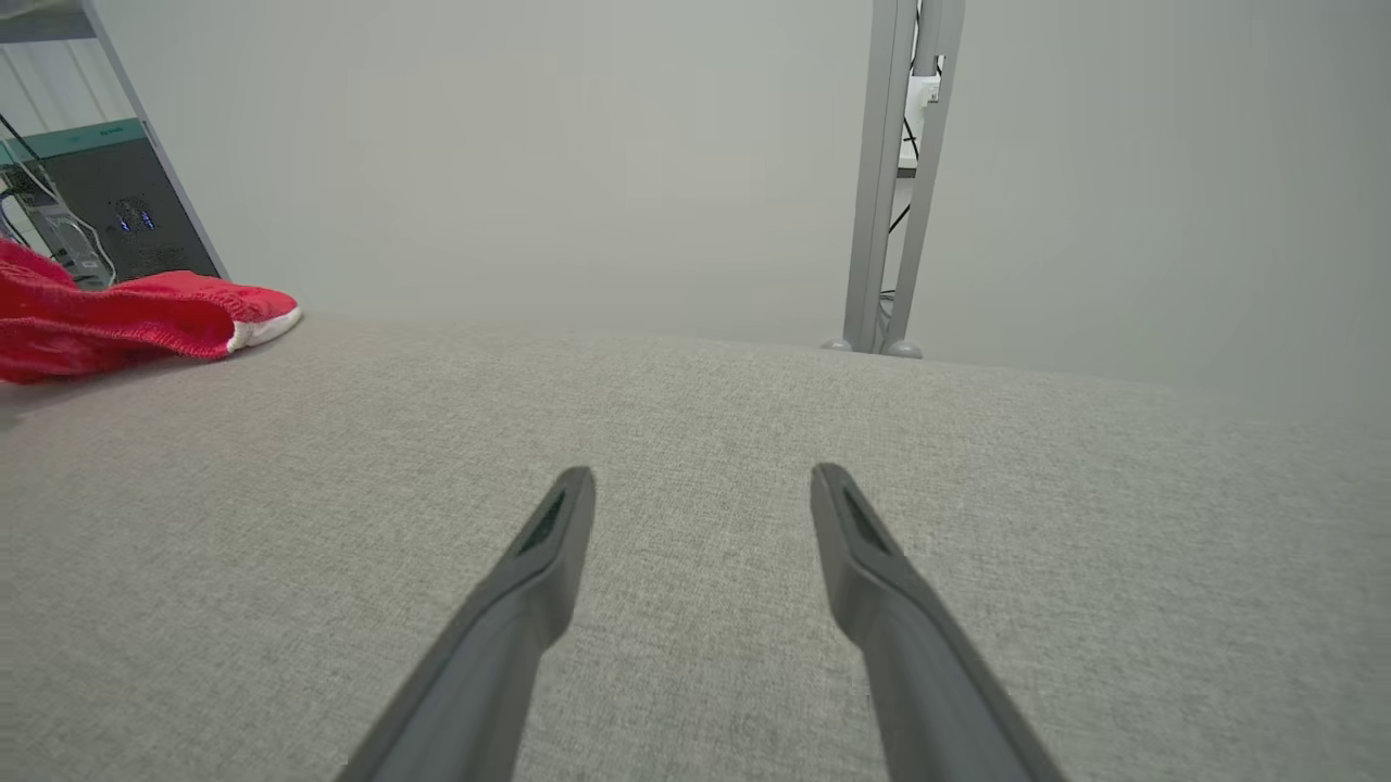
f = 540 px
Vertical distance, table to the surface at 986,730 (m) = 0.069
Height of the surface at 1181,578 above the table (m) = 0.000
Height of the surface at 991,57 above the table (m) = 0.150
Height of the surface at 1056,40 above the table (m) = 0.161
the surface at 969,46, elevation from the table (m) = 0.158
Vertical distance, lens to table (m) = 0.128
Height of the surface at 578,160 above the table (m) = 0.074
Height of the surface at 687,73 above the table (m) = 0.148
